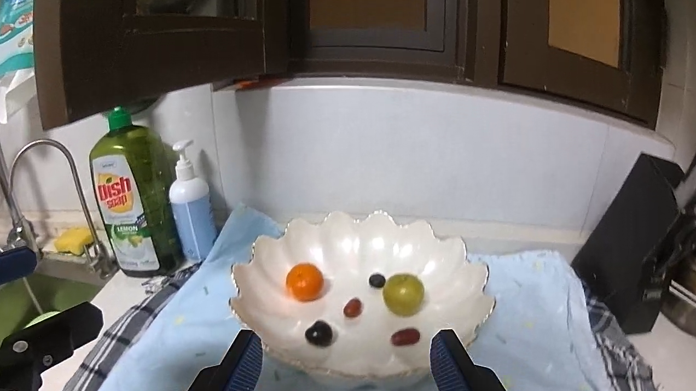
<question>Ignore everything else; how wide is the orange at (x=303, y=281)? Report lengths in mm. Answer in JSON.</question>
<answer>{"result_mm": 46}</answer>
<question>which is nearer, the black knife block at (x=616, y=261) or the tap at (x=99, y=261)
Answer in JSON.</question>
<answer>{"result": "black knife block"}</answer>
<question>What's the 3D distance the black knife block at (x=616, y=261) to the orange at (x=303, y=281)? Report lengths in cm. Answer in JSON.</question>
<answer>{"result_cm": 42.2}</answer>
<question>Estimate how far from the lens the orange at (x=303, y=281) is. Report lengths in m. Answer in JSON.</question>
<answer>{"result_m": 0.396}</answer>
